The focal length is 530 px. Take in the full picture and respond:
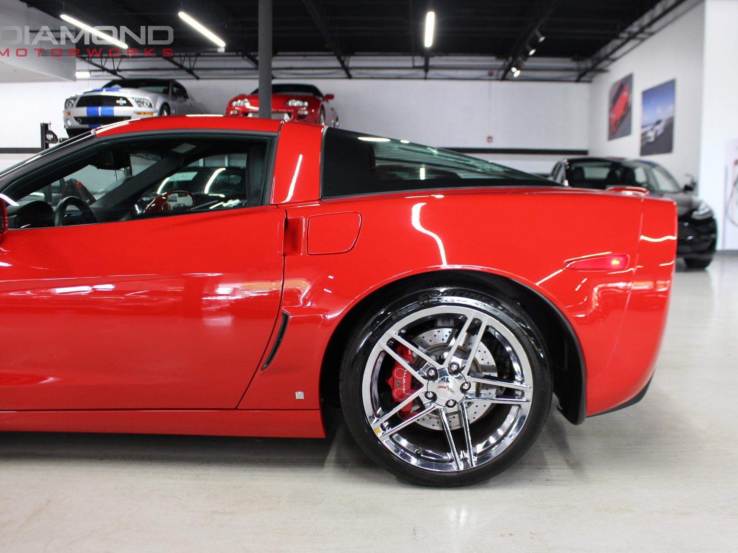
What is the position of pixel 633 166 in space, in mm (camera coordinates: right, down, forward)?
(3638, -1512, 7180)

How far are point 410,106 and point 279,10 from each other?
16.8 feet

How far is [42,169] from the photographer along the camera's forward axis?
1.75 meters

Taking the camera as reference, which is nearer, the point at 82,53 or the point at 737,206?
the point at 737,206

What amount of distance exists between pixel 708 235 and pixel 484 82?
35.9ft

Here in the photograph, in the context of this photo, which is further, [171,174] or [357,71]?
[357,71]

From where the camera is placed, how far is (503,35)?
13.8 metres

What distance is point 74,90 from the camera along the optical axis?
15.4 m

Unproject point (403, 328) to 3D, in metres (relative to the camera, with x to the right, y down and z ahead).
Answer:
(0.10, 0.15, 1.54)

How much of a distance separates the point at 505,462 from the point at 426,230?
0.73 metres

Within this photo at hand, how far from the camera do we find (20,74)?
42.8ft

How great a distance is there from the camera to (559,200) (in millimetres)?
1575

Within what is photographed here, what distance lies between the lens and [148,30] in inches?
571

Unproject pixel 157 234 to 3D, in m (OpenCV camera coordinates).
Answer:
(-0.64, -0.13, 1.61)

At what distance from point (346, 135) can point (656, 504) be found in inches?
58.9

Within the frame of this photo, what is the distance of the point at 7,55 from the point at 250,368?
13.6 meters

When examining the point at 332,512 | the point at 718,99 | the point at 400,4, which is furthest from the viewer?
the point at 400,4

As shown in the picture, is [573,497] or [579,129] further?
[579,129]

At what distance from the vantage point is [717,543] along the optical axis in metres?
1.33

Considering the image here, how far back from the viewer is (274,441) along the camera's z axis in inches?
77.6

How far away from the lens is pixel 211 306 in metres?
1.55

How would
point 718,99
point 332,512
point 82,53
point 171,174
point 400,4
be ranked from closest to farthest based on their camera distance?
point 332,512 < point 171,174 < point 718,99 < point 400,4 < point 82,53

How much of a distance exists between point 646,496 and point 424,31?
518 inches
